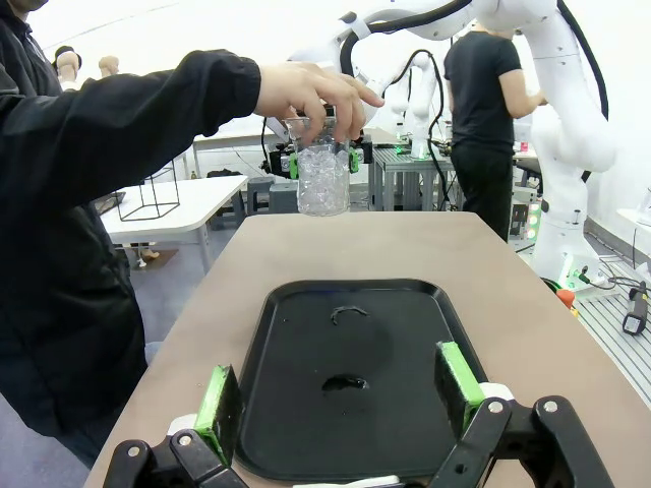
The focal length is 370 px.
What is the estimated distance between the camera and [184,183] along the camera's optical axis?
1315 mm

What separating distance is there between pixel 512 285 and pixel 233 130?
382.4cm

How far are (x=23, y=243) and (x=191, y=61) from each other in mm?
294

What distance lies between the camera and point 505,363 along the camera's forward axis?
39.2 centimetres

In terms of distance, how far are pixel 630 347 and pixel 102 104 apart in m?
0.913

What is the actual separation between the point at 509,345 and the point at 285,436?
0.978 ft

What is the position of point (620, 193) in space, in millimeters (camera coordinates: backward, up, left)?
(-2309, 465, -2417)

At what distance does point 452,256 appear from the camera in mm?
668

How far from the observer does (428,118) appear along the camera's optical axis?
2.342 metres

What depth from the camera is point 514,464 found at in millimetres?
264

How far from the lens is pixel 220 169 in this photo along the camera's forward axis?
12.088ft

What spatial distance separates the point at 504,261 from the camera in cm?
64.4

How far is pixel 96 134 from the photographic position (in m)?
0.280

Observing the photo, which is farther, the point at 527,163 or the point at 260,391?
the point at 527,163

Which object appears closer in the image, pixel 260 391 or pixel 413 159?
pixel 260 391

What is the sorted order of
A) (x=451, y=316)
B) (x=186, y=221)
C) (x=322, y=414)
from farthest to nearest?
(x=186, y=221) → (x=451, y=316) → (x=322, y=414)

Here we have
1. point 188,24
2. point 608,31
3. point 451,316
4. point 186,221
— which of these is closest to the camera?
point 451,316

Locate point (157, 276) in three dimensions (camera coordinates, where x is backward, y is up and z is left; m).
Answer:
(-2.651, -0.200, 1.311)

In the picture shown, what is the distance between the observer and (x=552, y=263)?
74.3 cm

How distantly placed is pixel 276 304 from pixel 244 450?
256mm

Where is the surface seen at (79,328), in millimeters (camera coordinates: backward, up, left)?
(-417, -107, 337)

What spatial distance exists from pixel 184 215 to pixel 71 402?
2.030 ft

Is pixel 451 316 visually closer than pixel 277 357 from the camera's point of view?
No
